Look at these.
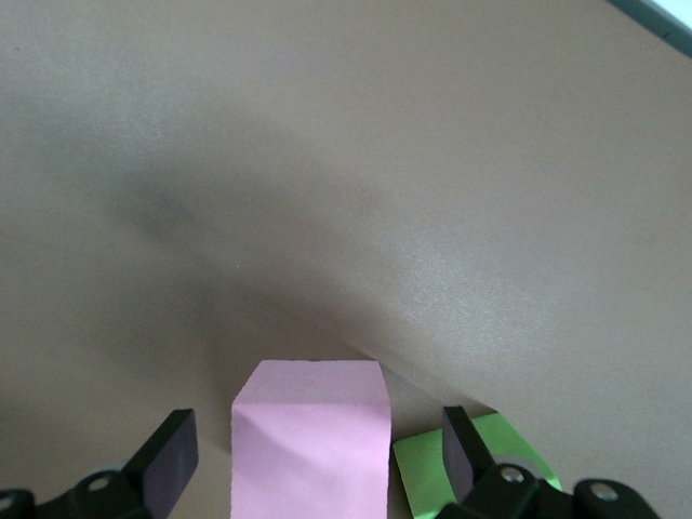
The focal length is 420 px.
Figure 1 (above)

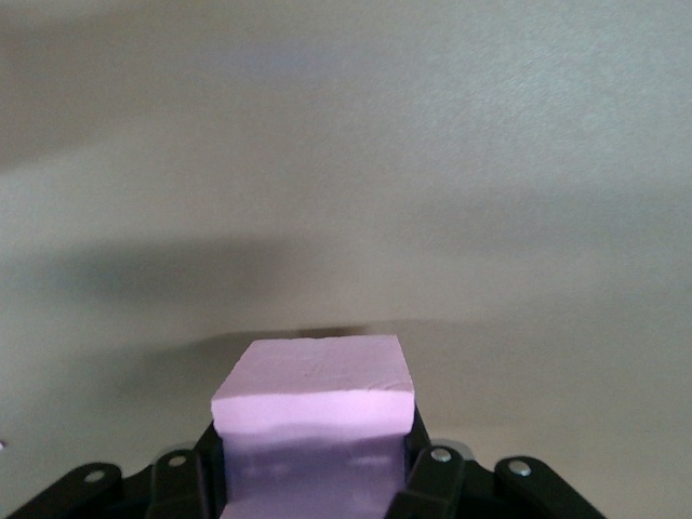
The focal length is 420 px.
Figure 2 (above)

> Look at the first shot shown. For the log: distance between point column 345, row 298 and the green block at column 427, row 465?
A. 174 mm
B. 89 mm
B.
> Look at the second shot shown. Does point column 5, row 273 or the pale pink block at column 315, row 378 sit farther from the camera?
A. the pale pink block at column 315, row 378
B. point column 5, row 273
B.
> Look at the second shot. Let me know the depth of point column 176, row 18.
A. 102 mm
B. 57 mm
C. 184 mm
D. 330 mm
C.
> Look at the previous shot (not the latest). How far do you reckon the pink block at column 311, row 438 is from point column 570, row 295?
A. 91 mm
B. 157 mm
B.
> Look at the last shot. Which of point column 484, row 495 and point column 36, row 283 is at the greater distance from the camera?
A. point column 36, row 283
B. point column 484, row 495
A.
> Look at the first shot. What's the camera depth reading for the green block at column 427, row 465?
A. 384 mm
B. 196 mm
B.
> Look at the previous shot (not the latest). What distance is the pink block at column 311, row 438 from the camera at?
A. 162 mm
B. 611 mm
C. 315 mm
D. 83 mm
A.
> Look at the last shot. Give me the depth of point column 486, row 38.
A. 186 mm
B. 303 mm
A.
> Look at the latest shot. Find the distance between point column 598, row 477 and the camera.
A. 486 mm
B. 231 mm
B.
